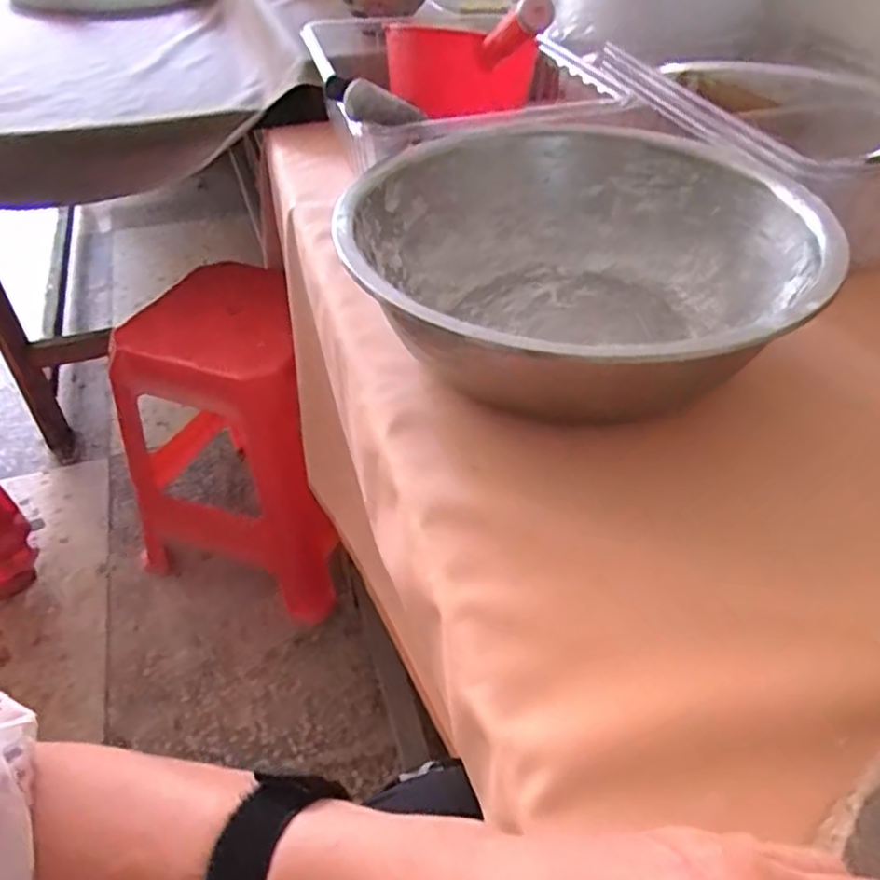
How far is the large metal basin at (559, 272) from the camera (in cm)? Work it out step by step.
Endpoints: (339, 259), (849, 259)
True span ~ 39.2 cm
Span in the image = 849 - 339 = 510 px
Focal length ~ 700 px
Distance from the camera = focal length * true span / span in the image = 700 * 39.2 / 510 = 53.8 cm
